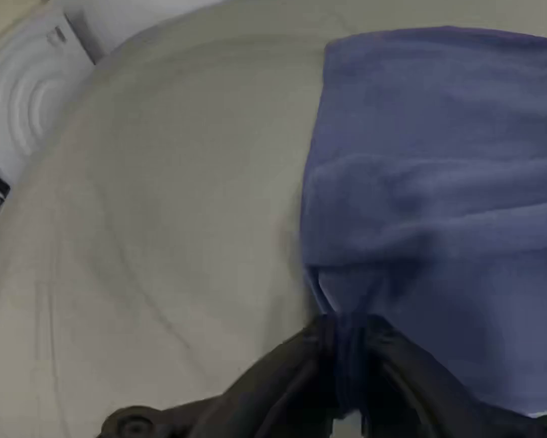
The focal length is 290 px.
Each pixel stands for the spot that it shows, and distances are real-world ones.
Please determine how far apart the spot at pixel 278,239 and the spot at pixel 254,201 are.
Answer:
That's roughly 3.4 centimetres.
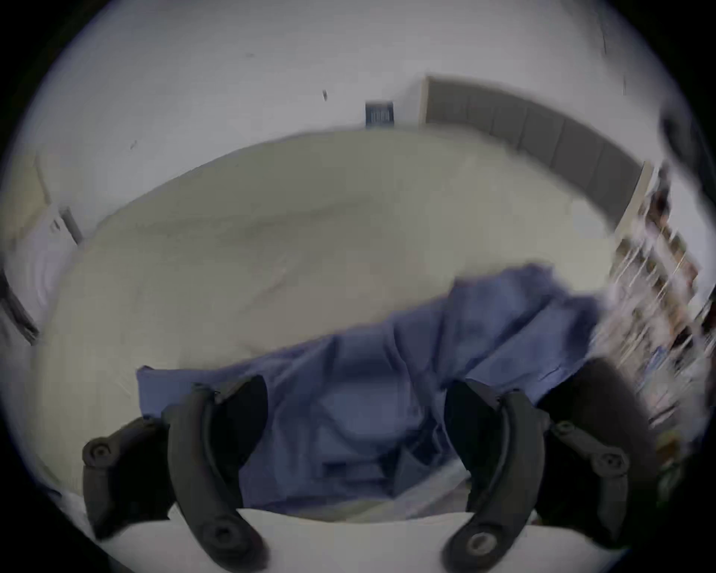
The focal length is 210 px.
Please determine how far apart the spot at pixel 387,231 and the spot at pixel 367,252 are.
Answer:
That's roughly 4.8 centimetres.
